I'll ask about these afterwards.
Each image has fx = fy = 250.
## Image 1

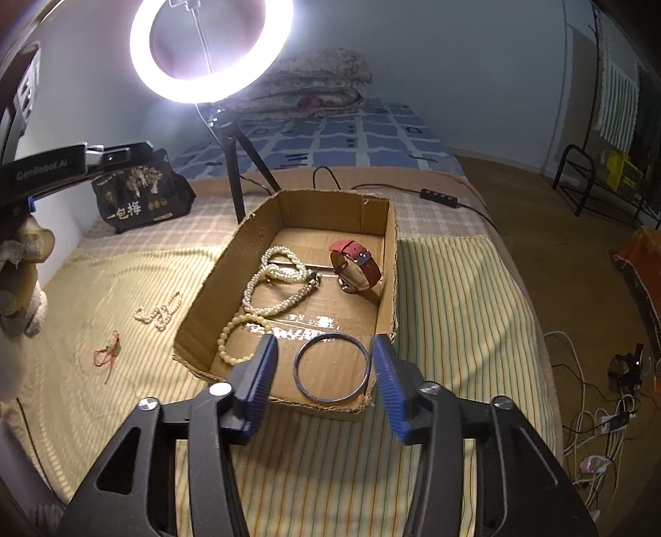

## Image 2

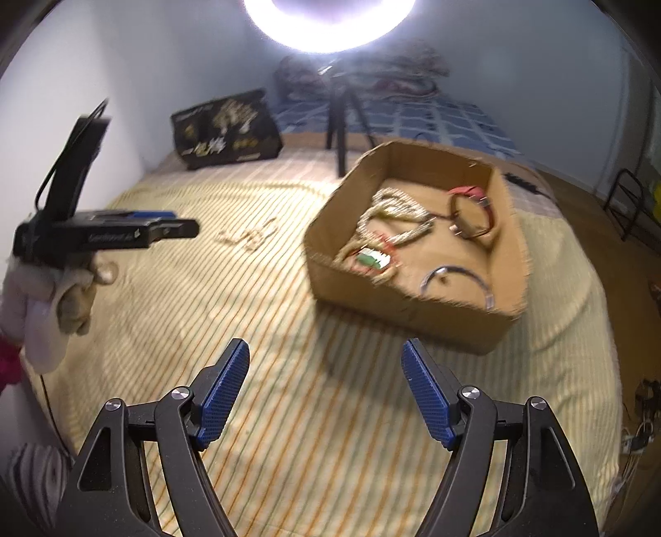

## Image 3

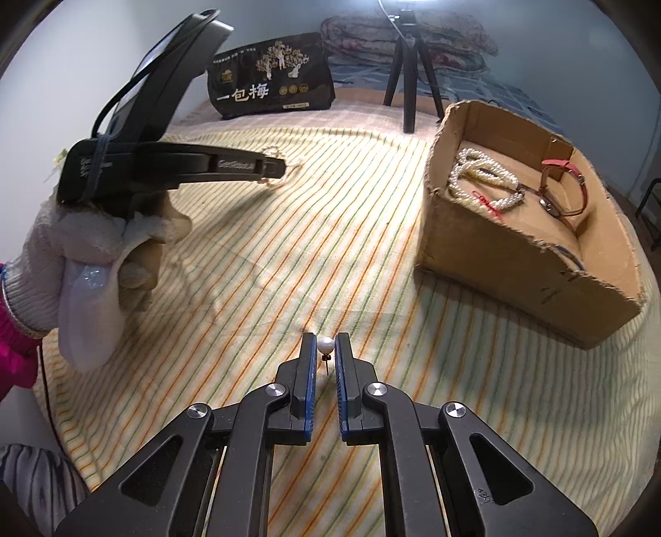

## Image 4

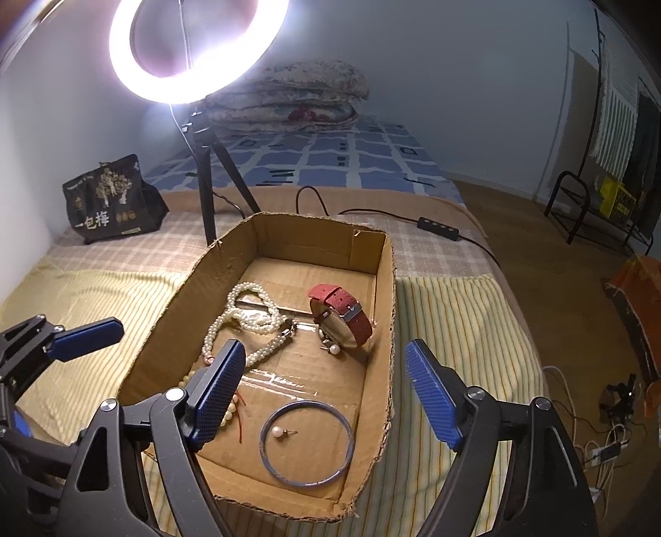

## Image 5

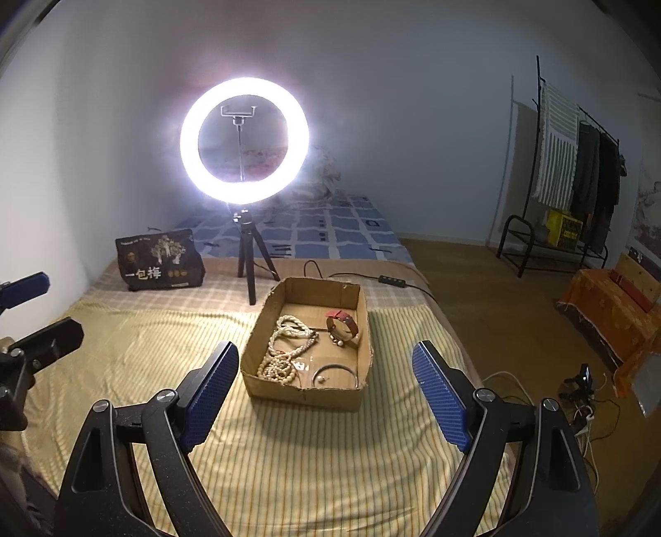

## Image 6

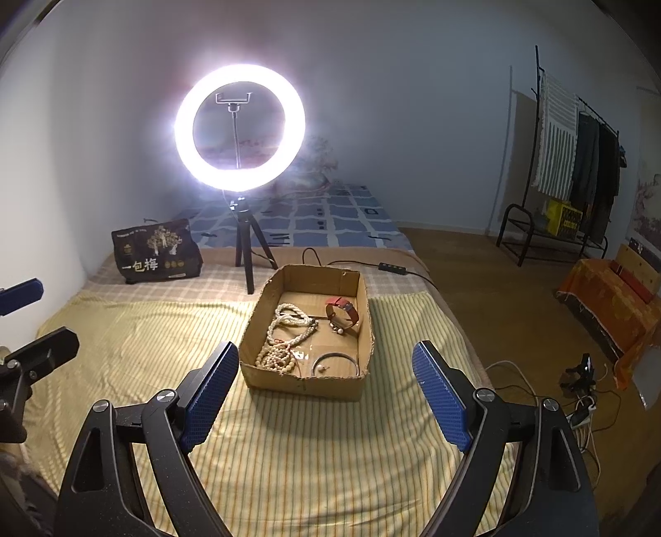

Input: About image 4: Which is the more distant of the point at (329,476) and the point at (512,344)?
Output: the point at (512,344)
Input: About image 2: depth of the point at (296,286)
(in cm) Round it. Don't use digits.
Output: twenty-four centimetres
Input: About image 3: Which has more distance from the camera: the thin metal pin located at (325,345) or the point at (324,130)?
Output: the point at (324,130)
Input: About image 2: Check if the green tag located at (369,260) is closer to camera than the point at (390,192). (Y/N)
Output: Y
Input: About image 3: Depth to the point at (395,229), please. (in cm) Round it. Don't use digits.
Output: eighteen centimetres
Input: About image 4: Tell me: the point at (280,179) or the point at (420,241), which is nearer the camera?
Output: the point at (420,241)
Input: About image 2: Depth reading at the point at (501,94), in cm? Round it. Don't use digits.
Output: ninety-five centimetres
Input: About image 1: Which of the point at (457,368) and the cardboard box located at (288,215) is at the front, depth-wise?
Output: the point at (457,368)
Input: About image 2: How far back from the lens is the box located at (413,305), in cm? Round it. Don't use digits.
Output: sixteen centimetres
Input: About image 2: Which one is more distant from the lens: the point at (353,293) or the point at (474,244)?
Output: the point at (474,244)
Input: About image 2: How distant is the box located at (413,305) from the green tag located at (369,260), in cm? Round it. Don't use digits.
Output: nine centimetres
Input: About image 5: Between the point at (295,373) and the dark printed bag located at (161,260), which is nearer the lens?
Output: the point at (295,373)
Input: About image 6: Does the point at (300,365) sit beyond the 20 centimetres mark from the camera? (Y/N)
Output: Y
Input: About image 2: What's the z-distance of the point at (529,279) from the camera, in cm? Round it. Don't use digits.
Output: twenty-one centimetres
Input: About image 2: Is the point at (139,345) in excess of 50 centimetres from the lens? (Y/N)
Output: N
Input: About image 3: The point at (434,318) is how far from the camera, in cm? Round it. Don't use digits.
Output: fourteen centimetres
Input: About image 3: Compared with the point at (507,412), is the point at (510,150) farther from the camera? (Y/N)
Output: Y
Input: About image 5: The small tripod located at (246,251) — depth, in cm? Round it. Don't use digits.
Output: fifty-four centimetres
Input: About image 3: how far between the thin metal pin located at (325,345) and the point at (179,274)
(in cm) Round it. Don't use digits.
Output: fourteen centimetres
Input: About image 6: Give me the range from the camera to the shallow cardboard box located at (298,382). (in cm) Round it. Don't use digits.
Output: twenty-nine centimetres
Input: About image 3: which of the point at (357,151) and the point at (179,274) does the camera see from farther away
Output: the point at (357,151)
